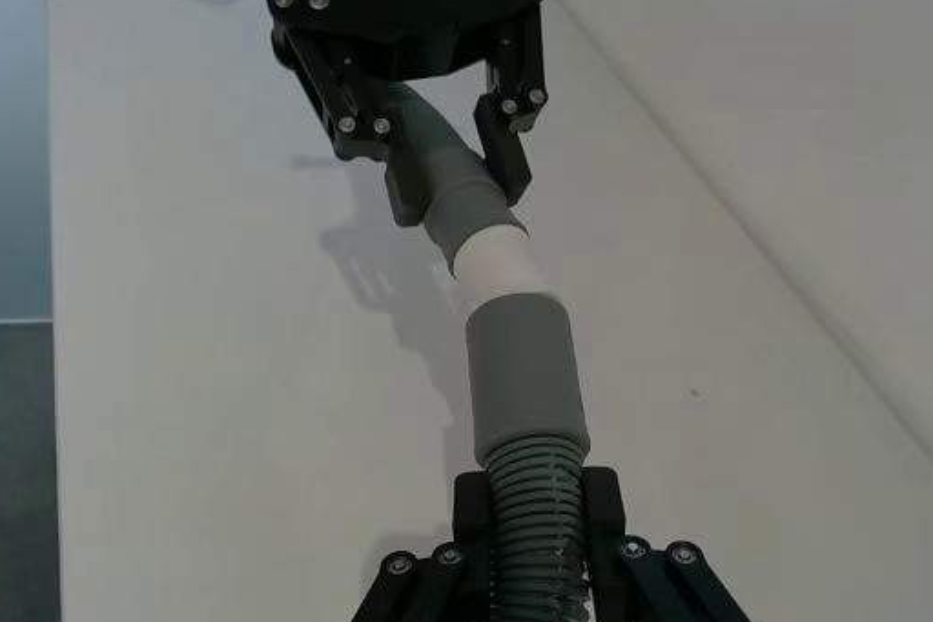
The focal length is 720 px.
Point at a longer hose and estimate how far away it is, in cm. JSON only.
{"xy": [534, 471], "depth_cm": 16.5}
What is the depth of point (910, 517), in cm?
41.5
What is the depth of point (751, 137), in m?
0.613
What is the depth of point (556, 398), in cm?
17.1
